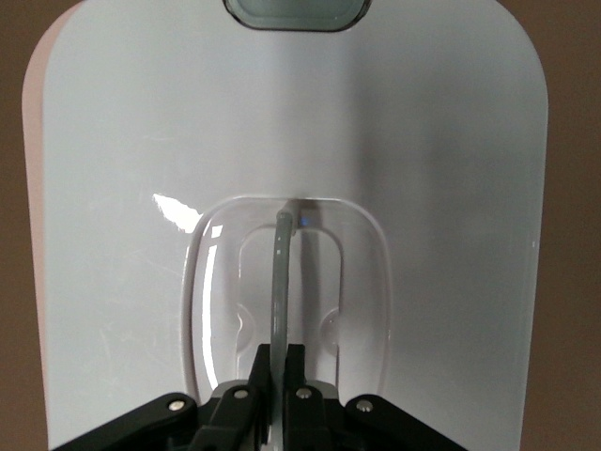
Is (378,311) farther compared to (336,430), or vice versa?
(378,311)

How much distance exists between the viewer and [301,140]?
20.4cm

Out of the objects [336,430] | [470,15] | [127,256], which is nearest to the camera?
[336,430]

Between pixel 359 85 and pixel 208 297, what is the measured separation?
0.15 m

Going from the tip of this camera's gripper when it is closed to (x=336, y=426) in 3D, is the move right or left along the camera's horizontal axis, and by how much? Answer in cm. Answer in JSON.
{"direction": "right", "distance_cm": 2.0}

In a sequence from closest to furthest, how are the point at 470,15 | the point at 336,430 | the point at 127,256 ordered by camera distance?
1. the point at 336,430
2. the point at 470,15
3. the point at 127,256

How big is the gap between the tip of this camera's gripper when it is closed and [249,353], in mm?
51

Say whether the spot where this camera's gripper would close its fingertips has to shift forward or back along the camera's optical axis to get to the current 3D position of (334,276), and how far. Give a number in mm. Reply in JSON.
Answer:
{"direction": "forward", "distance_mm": 44}

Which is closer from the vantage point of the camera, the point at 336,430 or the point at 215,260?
the point at 336,430

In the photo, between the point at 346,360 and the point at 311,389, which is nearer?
the point at 311,389

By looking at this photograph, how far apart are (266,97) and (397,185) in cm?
8.8

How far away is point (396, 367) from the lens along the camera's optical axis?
215 mm

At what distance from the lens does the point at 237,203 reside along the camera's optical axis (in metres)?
0.21

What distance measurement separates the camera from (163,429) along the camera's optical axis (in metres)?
0.10

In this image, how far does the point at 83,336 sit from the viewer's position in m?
0.22

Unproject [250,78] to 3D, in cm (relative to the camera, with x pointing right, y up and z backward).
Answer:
(-2.9, 8.3, -20.0)

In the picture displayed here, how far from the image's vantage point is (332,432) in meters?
0.10

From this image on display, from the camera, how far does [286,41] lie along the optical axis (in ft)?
0.65

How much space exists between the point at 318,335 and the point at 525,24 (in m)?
0.21

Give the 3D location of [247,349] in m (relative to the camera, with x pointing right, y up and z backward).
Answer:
(-0.032, -0.069, -0.210)

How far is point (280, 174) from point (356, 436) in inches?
5.55

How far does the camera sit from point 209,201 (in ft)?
0.71

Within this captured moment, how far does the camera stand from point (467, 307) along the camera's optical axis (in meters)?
0.21

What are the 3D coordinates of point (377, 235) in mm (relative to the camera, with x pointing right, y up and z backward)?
(42, -3, -208)

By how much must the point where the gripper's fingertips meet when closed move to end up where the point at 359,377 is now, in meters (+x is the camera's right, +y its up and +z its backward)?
(0.043, -0.025, -0.050)

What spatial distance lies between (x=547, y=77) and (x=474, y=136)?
0.06 meters

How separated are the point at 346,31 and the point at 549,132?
131 millimetres
